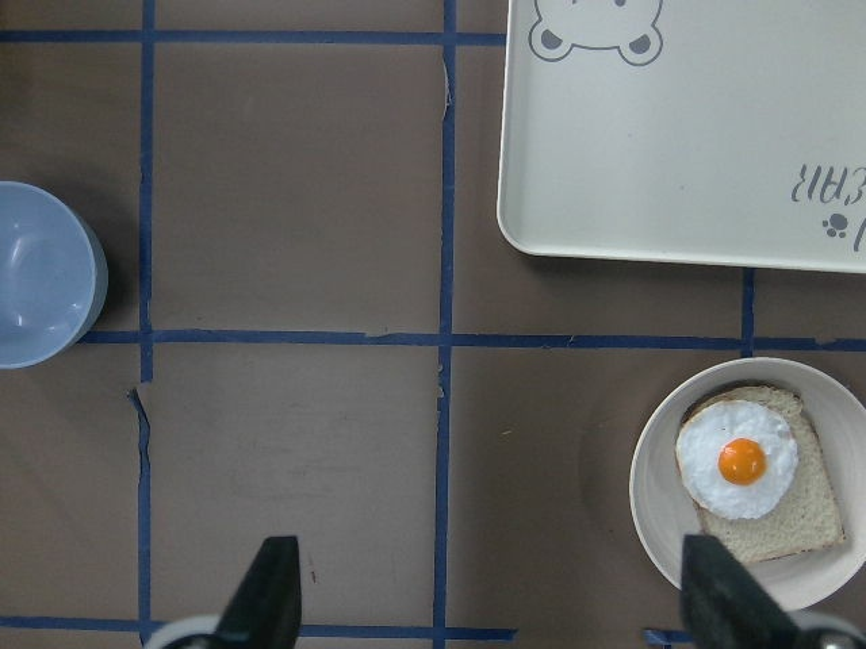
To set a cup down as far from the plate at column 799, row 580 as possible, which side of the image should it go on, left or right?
left

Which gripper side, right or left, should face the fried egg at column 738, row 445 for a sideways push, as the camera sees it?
right

